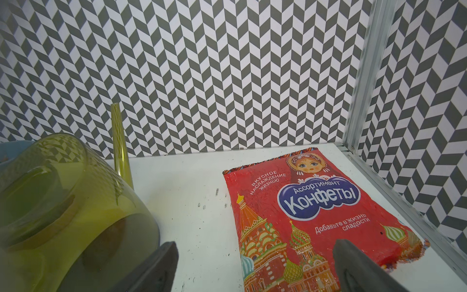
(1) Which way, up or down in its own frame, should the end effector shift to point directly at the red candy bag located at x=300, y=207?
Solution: down
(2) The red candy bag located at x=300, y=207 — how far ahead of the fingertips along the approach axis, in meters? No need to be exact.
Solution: 0.11 meters
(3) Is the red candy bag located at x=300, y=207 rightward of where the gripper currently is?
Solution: yes
